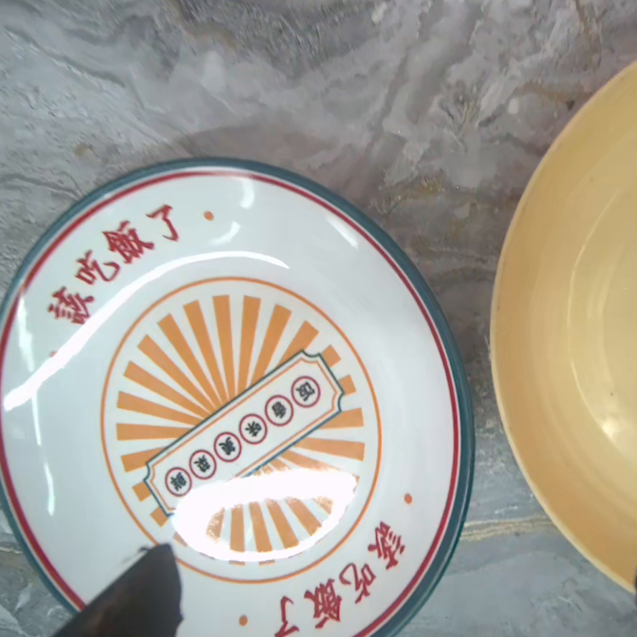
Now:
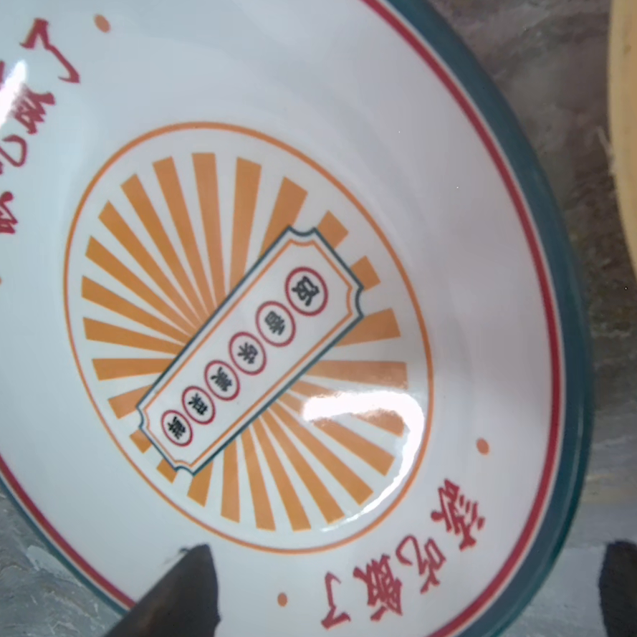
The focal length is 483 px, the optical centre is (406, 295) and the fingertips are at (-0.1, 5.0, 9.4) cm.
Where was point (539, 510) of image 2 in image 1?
[437, 541]
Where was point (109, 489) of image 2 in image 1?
[103, 531]
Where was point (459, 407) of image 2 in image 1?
[396, 473]
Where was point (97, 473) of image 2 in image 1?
[95, 516]
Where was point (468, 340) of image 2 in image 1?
[406, 432]
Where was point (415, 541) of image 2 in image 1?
[354, 567]
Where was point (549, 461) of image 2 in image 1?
[446, 510]
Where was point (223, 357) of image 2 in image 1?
[233, 430]
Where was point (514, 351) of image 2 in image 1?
[433, 442]
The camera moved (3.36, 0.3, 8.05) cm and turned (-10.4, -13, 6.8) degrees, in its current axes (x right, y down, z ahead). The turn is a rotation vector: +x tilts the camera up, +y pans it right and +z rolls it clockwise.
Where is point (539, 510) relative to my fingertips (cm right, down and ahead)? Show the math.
In image 1: (437, 541)
Lens distortion: small, but non-square pixels can throw off triangulation
Estimated depth ≈ 10.6 cm
Right of the camera ≈ 2.9 cm
Down from the camera ≈ 4.4 cm
Offset = (right, down, depth) − fingertips = (2.9, 4.4, 10.6) − (-0.1, 5.0, 9.4) = (3.0, -0.6, 1.2) cm
Between the fingers? maybe
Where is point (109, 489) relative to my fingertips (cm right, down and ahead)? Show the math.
In image 1: (103, 531)
Lens distortion: small
Without the rotation = (103, 531) rotated by (10.4, 13, -6.8) degrees = (273, 436)
Disparity in x = 273 − 109 = 164 px
Pixels from centre = 273 − 406 = -133 px
Depth = (focal length × move right − pixels from centre × move ahead) / disparity = (483 × 3.36 − (-133) × 8.05) / 164 = (1622.88 − (-1070.65)) / 164 = 2693.53 / 164 = 16.4 cm
Right of the camera ≈ -10.1 cm
Down from the camera ≈ 6.2 cm
Offset = (right, down, depth) − fingertips = (-10.1, 6.2, 16.4) − (-0.1, 5.0, 9.4) = (-10.0, 1.2, 7.0) cm
Between the fingers? no
